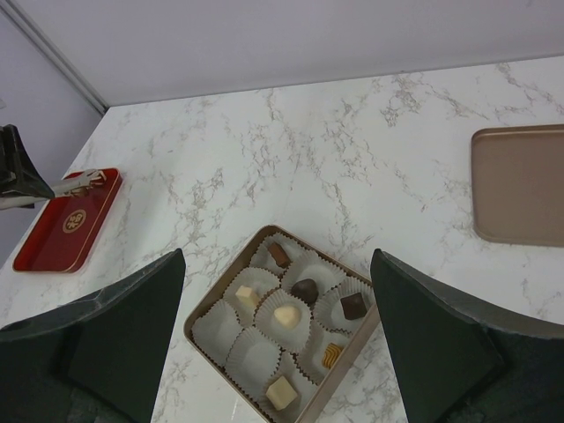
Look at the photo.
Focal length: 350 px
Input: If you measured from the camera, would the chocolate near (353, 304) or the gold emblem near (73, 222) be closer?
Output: The chocolate
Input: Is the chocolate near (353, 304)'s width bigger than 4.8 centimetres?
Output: No
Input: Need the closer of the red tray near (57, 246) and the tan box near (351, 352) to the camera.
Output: The tan box
